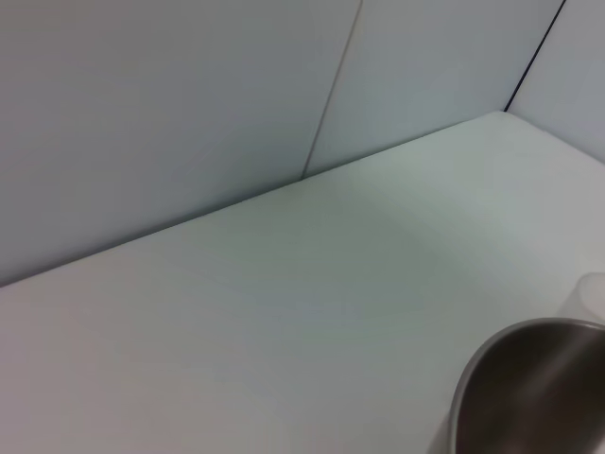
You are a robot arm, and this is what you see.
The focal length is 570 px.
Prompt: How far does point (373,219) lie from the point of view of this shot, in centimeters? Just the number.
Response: 49.0

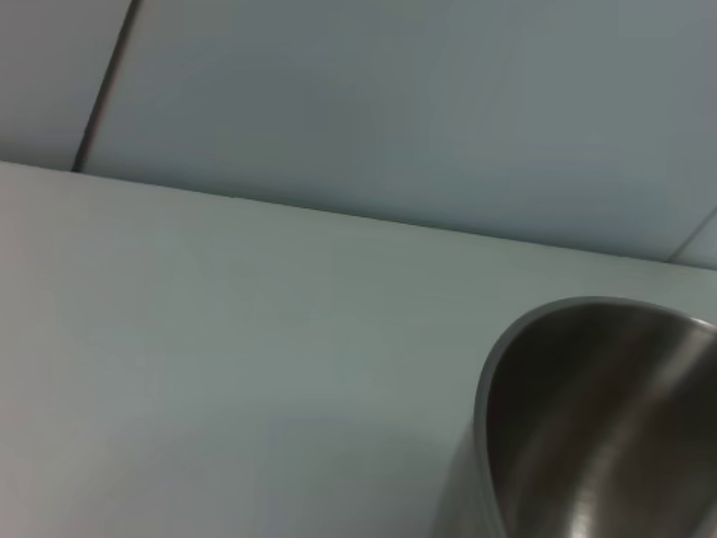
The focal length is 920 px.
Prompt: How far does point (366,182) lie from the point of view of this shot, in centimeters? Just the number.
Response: 45.9

